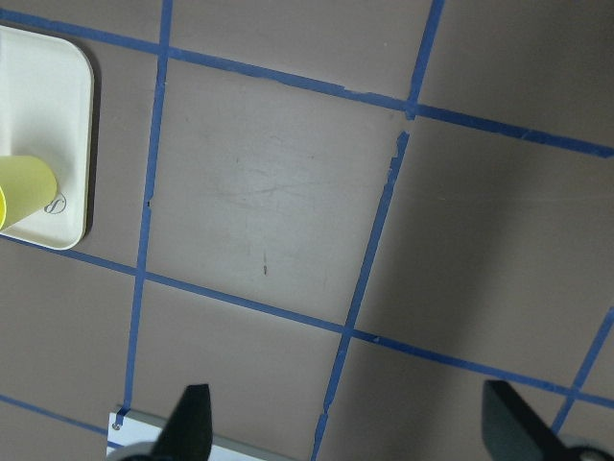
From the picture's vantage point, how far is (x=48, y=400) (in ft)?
1.912

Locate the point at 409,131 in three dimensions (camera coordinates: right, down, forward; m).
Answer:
(0.092, -0.093, 0.410)

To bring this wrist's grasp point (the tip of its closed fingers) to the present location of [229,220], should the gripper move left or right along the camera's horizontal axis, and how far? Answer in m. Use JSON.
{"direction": "left", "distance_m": 0.096}

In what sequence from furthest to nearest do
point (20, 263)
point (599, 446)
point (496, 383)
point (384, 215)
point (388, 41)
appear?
1. point (20, 263)
2. point (599, 446)
3. point (384, 215)
4. point (388, 41)
5. point (496, 383)

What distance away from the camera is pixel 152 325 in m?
0.521

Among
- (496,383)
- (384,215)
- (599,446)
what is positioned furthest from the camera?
(599,446)

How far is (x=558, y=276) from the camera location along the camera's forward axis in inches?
16.88

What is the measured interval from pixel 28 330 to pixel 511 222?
0.574m

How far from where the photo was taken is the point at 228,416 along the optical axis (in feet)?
1.782

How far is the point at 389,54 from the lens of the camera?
0.393 meters

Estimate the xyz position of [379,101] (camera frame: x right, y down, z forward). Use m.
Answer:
(0.064, -0.119, 0.406)

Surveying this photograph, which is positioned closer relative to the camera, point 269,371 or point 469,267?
point 469,267

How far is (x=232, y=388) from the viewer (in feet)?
1.738

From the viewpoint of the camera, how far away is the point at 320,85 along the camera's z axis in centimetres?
41.0

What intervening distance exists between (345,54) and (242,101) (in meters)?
0.106

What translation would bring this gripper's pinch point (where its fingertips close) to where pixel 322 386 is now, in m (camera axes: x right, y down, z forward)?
(0.003, 0.119, 0.349)

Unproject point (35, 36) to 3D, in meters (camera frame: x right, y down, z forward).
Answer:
(-0.269, -0.191, 0.433)

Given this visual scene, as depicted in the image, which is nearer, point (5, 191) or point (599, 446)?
point (5, 191)

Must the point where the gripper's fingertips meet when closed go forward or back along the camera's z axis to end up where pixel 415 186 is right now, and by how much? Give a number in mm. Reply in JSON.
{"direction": "forward", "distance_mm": 264}

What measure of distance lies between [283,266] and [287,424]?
0.202 meters

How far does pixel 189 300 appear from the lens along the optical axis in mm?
503

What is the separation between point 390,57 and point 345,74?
4.2 cm

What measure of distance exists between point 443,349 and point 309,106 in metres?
0.286

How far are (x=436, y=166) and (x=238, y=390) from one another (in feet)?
1.118

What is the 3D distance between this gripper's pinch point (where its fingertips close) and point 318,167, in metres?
0.299

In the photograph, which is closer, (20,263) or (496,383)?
(496,383)

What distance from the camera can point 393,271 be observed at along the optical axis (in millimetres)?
454
